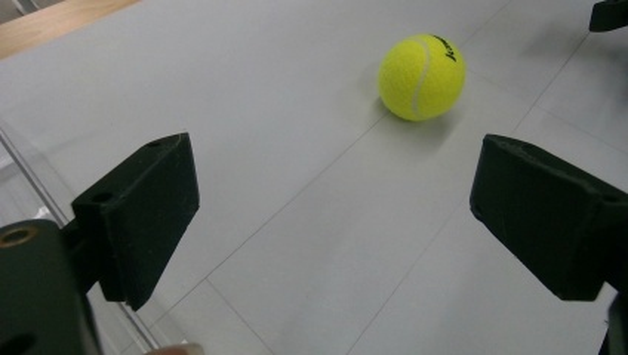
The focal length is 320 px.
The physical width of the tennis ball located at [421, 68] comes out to 2.4 inches.
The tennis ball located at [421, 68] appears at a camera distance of 9.0 inches.
